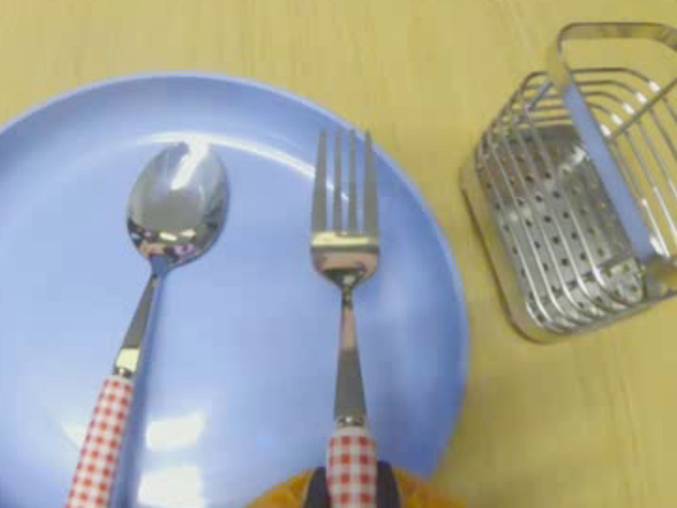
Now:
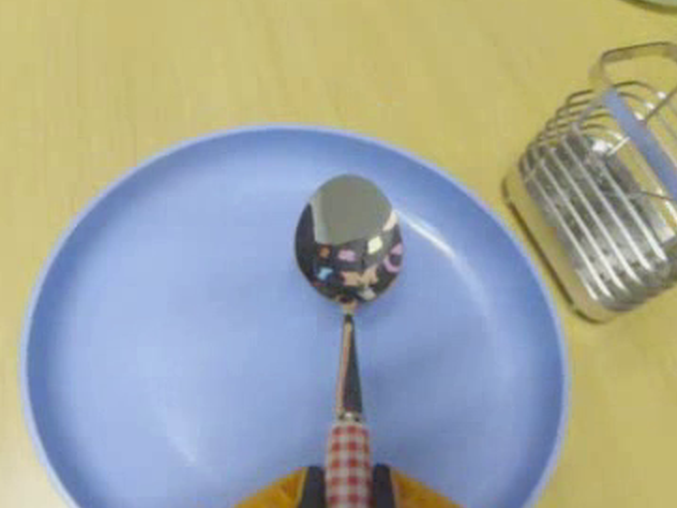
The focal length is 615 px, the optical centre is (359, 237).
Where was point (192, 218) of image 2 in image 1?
[101, 166]
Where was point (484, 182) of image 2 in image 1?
[439, 165]
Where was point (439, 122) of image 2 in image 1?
[409, 94]
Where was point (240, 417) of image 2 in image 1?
[97, 378]
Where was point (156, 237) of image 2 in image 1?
[60, 181]
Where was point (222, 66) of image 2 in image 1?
[187, 15]
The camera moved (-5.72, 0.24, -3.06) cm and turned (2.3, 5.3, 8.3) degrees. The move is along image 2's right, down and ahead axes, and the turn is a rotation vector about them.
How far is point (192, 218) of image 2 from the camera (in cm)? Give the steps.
Match in image 1: (101, 166)
Lens distortion: too large to triangulate
Estimated depth ≈ 25.1 cm
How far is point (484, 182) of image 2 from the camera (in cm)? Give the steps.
Match in image 1: (439, 165)
Lens distortion: too large to triangulate
Estimated depth ≈ 31.1 cm
